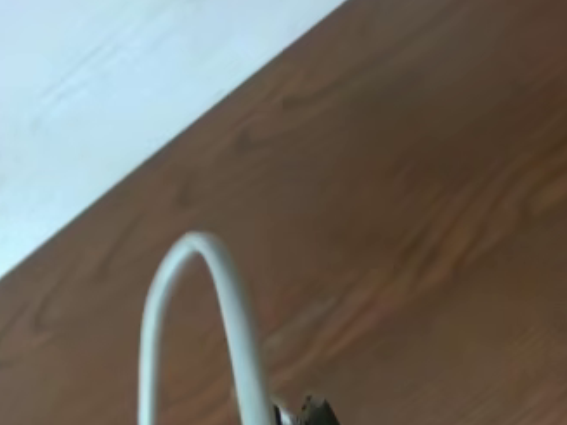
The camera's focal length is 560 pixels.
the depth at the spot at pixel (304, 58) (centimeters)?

66.9 centimeters or so.

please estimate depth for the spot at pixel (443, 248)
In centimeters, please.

The depth is 50.2 centimeters.

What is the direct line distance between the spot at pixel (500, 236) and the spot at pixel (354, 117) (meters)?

I get 0.203 meters.

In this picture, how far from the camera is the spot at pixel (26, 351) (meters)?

The camera is 0.670 meters from the spot at pixel (26, 351).

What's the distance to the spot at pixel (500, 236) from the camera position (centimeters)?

Close to 48.5 centimeters.

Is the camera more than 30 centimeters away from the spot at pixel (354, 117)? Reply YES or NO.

YES.

